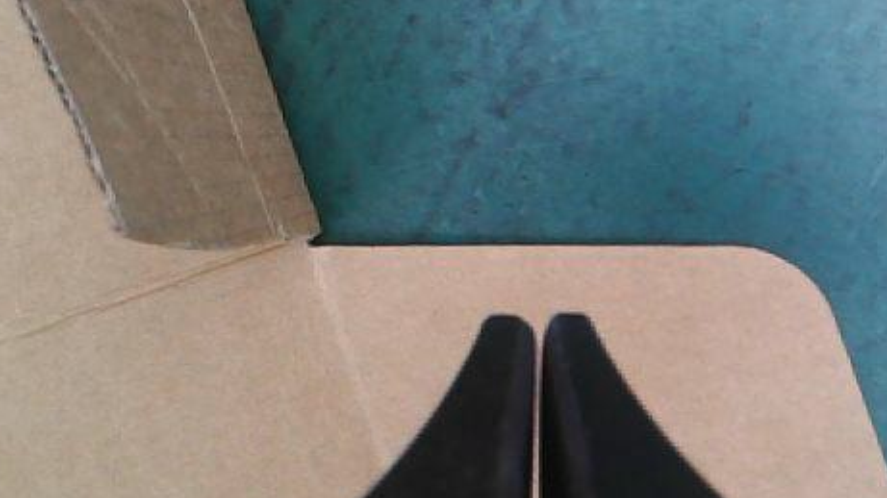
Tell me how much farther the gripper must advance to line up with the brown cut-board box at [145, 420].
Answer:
7.9 cm
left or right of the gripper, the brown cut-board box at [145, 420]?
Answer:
left
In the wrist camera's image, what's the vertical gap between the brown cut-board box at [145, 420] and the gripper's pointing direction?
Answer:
down 6.6 cm
